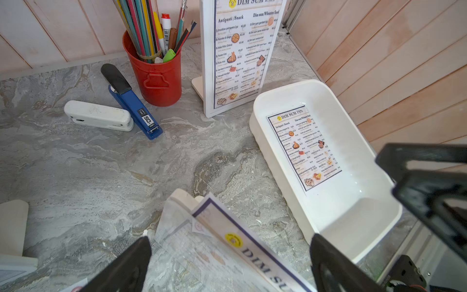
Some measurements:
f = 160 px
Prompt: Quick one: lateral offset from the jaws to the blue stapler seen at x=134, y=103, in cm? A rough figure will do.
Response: For the blue stapler seen at x=134, y=103: 18cm to the left.

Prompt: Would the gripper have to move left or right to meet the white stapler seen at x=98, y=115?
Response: The white stapler seen at x=98, y=115? left.

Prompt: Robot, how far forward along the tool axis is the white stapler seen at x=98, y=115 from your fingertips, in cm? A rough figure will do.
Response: Around 22cm forward.

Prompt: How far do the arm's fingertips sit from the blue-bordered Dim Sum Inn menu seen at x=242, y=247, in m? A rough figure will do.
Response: Approximately 0.02m.

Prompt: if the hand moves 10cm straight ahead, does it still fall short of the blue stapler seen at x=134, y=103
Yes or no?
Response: Yes

